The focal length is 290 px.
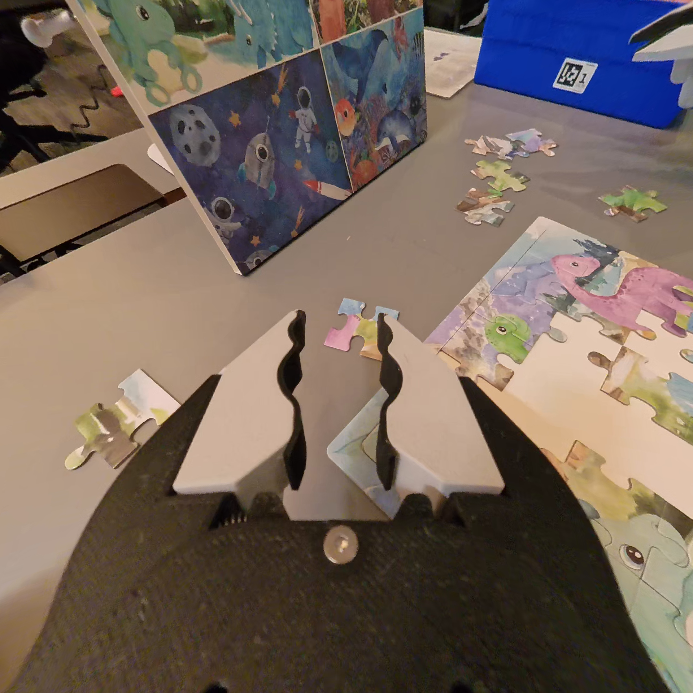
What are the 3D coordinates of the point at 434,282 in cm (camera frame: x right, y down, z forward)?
(7.3, -5.3, 24.3)

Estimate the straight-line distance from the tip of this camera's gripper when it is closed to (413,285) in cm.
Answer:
11.1

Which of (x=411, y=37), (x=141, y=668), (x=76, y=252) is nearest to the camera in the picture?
(x=141, y=668)

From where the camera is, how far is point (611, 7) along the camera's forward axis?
0.330 metres

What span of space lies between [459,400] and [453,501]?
0.031 m

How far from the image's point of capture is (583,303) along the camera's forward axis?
0.752 feet

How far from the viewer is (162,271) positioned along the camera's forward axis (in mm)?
248

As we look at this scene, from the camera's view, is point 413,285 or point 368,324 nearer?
point 368,324

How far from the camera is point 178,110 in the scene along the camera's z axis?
17.3 centimetres

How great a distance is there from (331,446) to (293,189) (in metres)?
0.211

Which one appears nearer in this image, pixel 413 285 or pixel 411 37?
pixel 413 285

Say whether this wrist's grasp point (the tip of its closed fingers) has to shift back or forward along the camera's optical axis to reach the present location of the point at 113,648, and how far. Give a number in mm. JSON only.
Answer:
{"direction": "back", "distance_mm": 113}

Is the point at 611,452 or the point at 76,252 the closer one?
the point at 611,452

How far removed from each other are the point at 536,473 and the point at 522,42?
1.906ft

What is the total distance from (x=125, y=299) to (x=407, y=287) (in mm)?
228

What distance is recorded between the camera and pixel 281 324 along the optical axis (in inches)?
4.80

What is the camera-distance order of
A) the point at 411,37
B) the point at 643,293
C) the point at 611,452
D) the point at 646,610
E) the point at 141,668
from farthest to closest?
1. the point at 411,37
2. the point at 643,293
3. the point at 611,452
4. the point at 646,610
5. the point at 141,668

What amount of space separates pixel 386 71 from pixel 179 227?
0.817 feet

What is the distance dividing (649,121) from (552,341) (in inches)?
16.22

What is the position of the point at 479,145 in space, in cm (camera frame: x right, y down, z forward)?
(16.4, -24.7, 35.6)

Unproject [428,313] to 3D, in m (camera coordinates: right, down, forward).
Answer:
(0.064, -0.026, 0.226)

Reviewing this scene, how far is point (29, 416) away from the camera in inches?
7.19

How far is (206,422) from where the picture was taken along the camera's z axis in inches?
3.07

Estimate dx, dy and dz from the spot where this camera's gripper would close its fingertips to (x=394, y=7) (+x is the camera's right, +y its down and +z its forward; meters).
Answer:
(0.043, -0.290, 0.109)

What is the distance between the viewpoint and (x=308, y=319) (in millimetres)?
223

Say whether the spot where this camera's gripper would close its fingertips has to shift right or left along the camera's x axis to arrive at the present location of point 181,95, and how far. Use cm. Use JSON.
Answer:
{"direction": "left", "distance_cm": 9.7}

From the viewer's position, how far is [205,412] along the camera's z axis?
0.081 m
